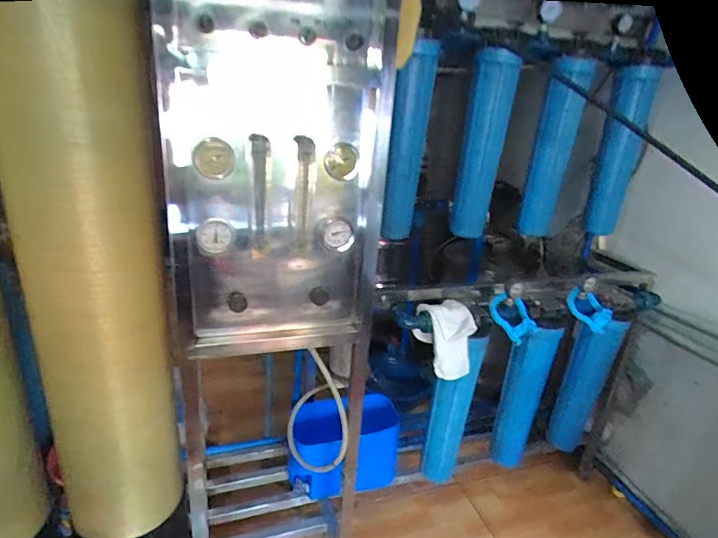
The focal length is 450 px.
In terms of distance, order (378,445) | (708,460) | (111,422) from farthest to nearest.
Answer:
1. (708,460)
2. (378,445)
3. (111,422)

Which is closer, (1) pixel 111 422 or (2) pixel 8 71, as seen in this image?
(2) pixel 8 71

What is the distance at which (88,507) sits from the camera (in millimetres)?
1028

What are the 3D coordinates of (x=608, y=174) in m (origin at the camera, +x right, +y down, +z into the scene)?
(0.899, -0.341, 1.638)

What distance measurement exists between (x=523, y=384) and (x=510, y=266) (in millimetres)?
633

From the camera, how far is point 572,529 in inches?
65.74

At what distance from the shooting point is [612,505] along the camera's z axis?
5.866 ft

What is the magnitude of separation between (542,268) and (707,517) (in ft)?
3.437

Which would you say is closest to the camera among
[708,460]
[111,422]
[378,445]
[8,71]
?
[8,71]

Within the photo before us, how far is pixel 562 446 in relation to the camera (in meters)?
1.593

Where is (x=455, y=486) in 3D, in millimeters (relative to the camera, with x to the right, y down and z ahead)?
(377, 853, 1780)

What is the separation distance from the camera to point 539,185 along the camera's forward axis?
1512 millimetres

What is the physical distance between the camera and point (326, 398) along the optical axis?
1498mm

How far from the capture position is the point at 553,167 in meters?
1.471

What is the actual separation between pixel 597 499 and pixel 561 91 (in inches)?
61.37

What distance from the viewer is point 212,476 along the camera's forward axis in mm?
1542

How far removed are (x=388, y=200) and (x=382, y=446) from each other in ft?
2.475

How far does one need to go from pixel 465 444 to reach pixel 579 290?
3.205 feet

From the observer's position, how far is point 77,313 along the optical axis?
32.82 inches

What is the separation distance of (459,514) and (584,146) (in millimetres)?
1584

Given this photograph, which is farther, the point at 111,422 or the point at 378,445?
the point at 378,445

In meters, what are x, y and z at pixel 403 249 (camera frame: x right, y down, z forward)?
(0.221, -0.097, 2.248)

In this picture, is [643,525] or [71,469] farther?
[643,525]
